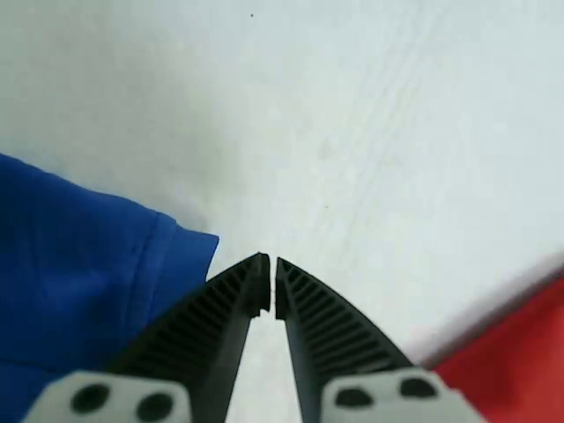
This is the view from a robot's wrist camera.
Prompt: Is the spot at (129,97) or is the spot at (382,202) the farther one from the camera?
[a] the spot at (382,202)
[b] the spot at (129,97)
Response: a

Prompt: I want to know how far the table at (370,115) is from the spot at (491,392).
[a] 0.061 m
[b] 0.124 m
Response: b

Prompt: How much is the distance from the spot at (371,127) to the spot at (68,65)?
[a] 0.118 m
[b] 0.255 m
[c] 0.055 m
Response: a

